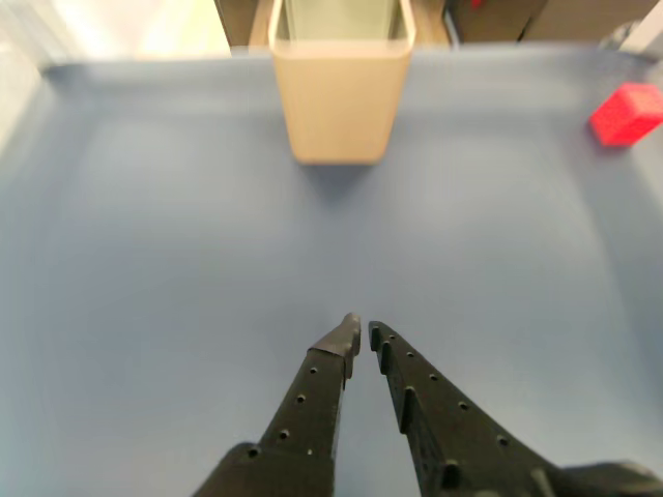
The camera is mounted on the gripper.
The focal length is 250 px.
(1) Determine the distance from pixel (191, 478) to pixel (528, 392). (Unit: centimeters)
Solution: 26.1 cm
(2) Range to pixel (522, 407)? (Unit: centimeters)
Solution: 19.2 cm
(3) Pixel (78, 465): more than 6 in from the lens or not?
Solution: Yes
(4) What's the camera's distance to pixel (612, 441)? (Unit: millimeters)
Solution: 182 mm
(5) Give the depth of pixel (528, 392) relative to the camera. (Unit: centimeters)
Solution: 19.5 cm
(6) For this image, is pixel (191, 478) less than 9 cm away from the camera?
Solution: No
